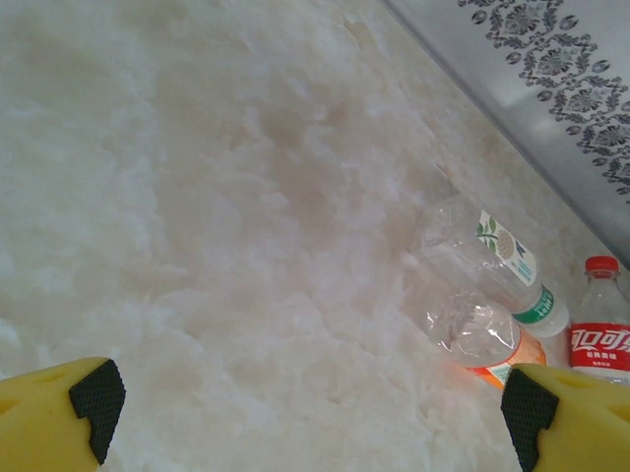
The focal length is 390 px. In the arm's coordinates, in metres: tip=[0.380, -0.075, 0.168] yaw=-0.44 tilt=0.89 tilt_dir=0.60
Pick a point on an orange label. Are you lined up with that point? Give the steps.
Orange label: at (530, 353)
Spot straight below the gripper: (165, 360)
Offset right in the image ≈ 0.249 m
Offset up in the image ≈ 0.006 m
Image right, in the arm's axes = (cos(yaw), sin(yaw)) = (cos(-0.44), sin(-0.44)) = (0.905, -0.426)
Image up, in the arm's axes = (-sin(yaw), cos(yaw)) = (0.426, 0.905)
Move = offset right * image right + offset up * image up = 0.249 * (0.905, -0.426) + 0.006 * (0.426, 0.905) = (0.228, -0.101) m
Target = tip + move = (0.380, -0.075) + (0.228, -0.101) = (0.608, -0.176) m
Distance to move = sqrt(0.228^2 + (-0.101)^2) = 0.249 m
Lined up (within 0.02 m)? 0.249 >= 0.02, so no
